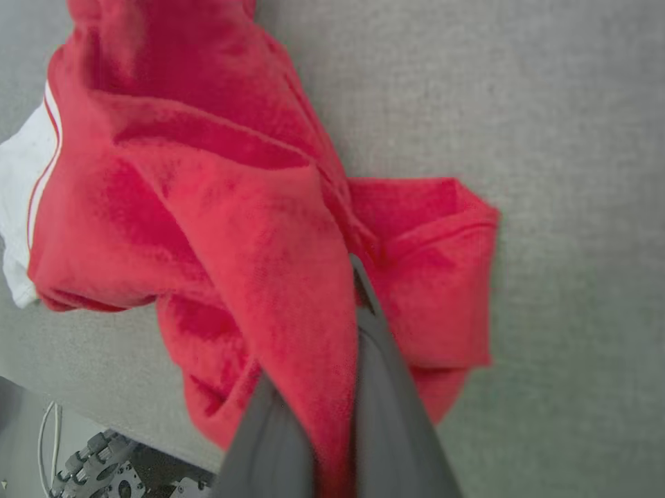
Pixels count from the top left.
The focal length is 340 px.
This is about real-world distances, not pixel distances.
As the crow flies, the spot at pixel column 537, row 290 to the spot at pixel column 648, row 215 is 3.8 centimetres.
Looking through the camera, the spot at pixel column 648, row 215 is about 9.8 centimetres away.
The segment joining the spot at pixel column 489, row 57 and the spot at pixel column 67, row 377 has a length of 27.7 centimetres.
